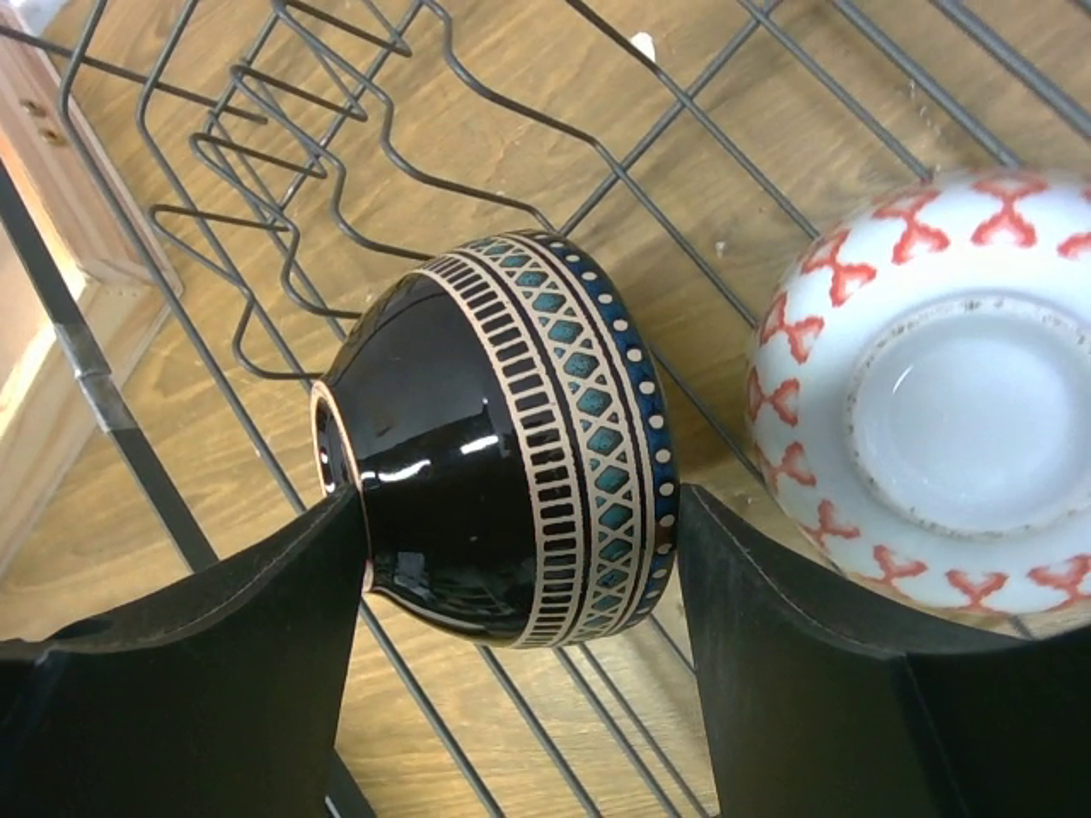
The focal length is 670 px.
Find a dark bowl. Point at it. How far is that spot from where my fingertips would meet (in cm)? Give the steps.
Where the fingertips would meet: at (522, 501), depth ≈ 14.9 cm
Dark bowl: at (496, 495), depth ≈ 13.6 cm
Ahead = object depth - fingertip depth = 13.6 - 14.9 = -1.3 cm
Right of the fingertips ≈ -0.5 cm
Down from the fingertips ≈ -0.3 cm
Straight-line distance = √(ahead² + right² + down²) = √((-1.3)² + (-0.5)² + (-0.3)²) = 1.4 cm
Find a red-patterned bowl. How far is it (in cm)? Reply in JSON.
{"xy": [938, 392], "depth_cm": 13.5}
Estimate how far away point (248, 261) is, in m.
0.343
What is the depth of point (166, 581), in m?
0.407
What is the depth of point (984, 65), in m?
0.191
